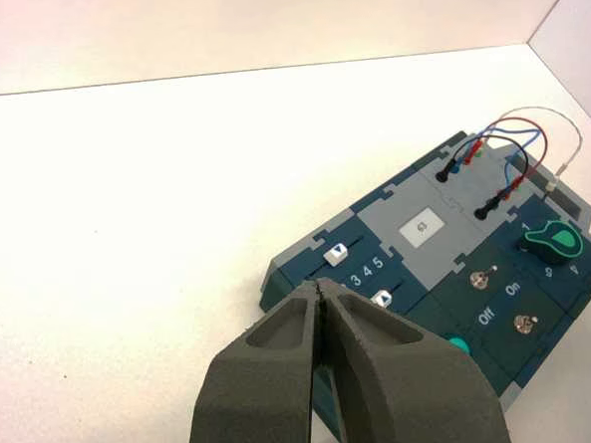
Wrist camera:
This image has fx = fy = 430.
<question>the depth at the spot at (559, 439)? Answer in a sentence.</question>
<answer>The spot at (559, 439) appears at a camera distance of 44cm.</answer>
<question>how far the spot at (53, 410) from the spot at (559, 439)
Answer in a sentence.</question>
<answer>Measured point to point, the spot at (53, 410) and the spot at (559, 439) are 49cm apart.</answer>
<question>Does the spot at (232, 358) appear deeper in the image than the spot at (53, 410)? Reply YES or NO.</question>
<answer>NO</answer>
<question>From the camera's viewpoint, is the spot at (50, 201) closer in than the spot at (46, 371)? Reply YES or NO.</question>
<answer>NO</answer>
<question>The spot at (231, 417) vs the spot at (261, 96): is the first one nearer the camera? Reply YES or NO.</question>
<answer>YES</answer>
<question>What is the distance between the spot at (50, 201) and the spot at (46, 371), measured point to point? Answer in a sentence.</question>
<answer>Measured in 3D, the distance from the spot at (50, 201) to the spot at (46, 371) is 18cm.</answer>
